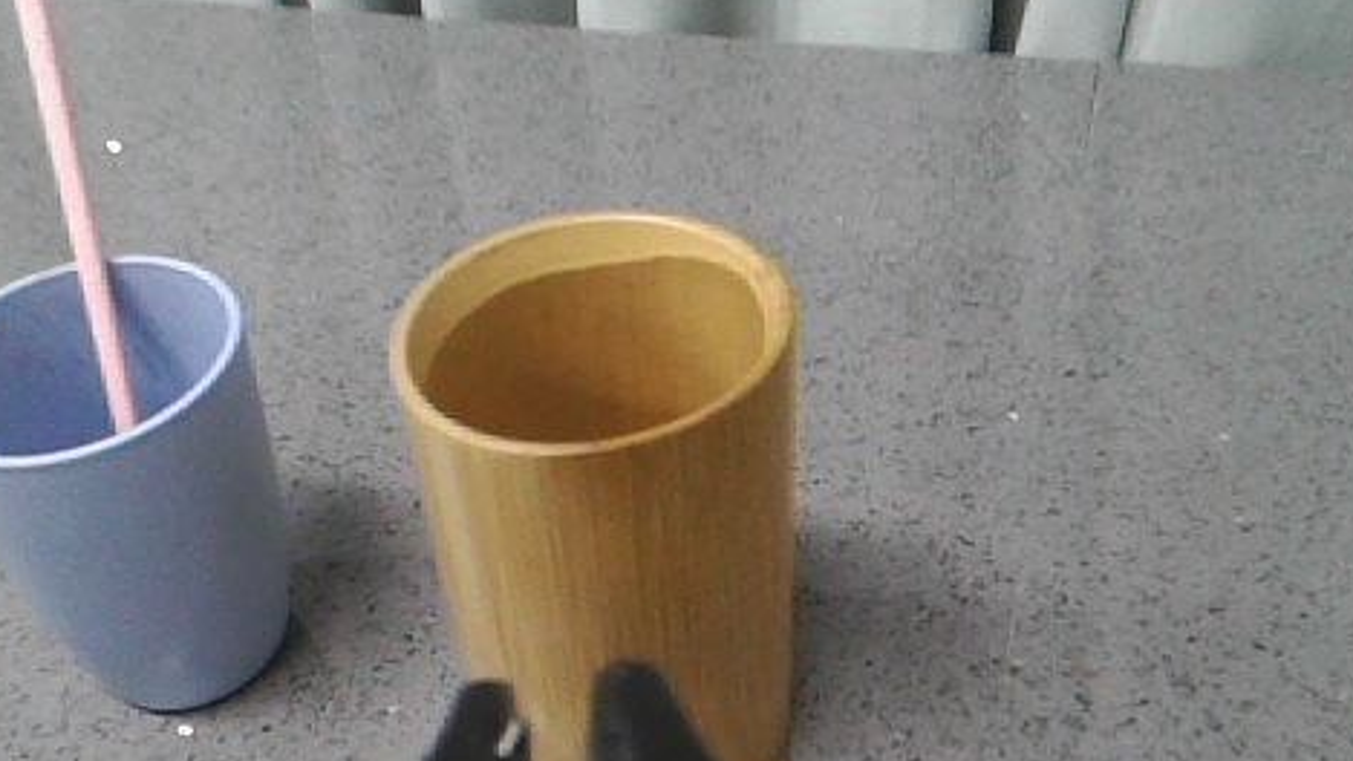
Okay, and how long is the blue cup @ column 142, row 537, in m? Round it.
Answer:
About 0.12 m.
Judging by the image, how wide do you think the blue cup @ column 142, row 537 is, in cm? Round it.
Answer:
roughly 7 cm
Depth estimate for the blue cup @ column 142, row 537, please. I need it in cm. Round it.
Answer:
Estimated at 33 cm.
